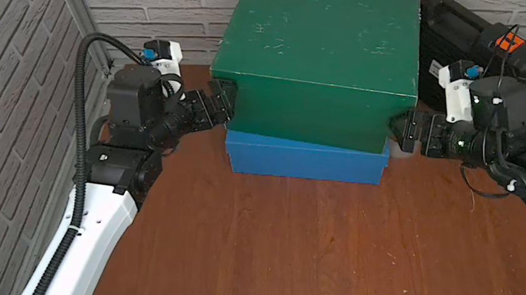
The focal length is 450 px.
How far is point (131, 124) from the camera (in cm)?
55.6
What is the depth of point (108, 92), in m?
0.541
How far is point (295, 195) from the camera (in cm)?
98.7
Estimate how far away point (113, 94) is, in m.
0.540
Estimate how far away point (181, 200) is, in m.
0.973
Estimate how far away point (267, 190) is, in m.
0.995
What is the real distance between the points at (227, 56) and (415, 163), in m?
0.528
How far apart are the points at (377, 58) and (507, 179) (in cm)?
30.3
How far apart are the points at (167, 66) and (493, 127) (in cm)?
45.7
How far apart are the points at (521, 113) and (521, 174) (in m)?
0.077
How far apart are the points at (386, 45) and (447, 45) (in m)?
0.266
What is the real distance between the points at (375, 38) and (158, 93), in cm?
38.9
